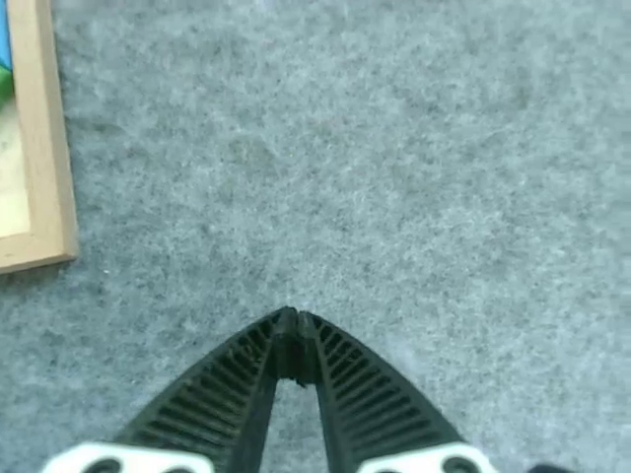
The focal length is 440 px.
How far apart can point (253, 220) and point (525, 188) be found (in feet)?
0.281

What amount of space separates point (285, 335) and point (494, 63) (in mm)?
110

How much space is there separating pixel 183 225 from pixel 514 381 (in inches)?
4.34

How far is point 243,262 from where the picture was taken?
5.39 inches

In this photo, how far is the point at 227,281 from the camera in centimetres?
13.6

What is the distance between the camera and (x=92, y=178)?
141mm

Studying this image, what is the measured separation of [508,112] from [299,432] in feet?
0.388

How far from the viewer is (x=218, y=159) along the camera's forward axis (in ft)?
0.463

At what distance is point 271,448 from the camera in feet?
0.422

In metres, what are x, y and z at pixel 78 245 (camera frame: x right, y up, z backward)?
(-0.077, -0.003, -0.138)

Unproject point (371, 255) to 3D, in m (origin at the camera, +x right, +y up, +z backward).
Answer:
(0.014, -0.006, -0.138)

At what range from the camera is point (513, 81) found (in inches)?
5.73

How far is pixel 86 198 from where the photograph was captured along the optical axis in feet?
0.460

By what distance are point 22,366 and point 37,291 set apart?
2.2 centimetres

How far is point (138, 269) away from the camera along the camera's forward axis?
0.137 m

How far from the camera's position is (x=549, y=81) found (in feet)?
0.477

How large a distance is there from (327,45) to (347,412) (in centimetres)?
11.4

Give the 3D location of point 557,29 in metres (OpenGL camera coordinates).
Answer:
(0.076, 0.069, -0.148)
